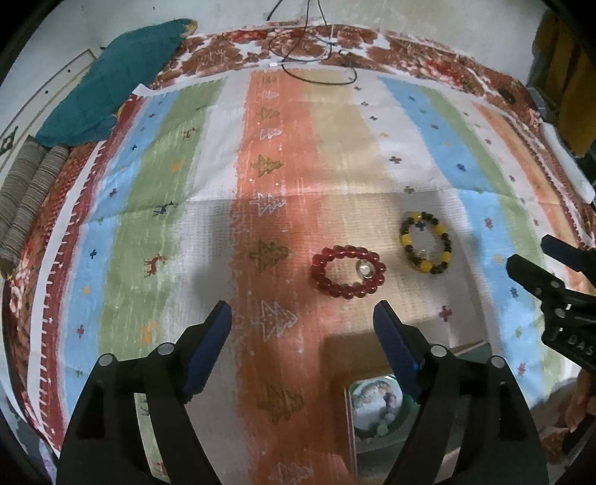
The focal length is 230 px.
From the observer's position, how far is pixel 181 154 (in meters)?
0.306

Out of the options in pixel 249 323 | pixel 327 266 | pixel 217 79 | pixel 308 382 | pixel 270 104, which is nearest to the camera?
pixel 308 382

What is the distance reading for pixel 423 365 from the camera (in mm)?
66

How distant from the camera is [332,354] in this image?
0.650ft

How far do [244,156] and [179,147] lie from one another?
0.412ft

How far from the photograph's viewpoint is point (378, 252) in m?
0.247

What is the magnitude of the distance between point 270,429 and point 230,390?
0.053 m

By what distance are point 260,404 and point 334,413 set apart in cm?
6.8

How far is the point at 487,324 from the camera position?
20.2 centimetres

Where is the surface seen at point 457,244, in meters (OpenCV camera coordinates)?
(0.205, -0.003, 0.251)

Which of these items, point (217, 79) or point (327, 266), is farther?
point (217, 79)

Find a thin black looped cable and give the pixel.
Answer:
(317,63)

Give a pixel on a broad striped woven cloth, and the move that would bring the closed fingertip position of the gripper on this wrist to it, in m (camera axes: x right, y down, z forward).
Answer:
[298,157], offset (-0.005, -0.159, 0.173)

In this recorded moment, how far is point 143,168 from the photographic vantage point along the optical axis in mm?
297

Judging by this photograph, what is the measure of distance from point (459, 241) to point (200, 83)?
62.8 centimetres

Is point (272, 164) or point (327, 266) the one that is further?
point (272, 164)

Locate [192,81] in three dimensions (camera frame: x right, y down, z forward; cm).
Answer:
(-28.1, -42.2, 42.8)

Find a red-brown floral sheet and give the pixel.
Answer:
(238, 49)

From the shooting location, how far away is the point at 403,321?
0.701 ft

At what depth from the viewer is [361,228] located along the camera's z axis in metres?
0.259
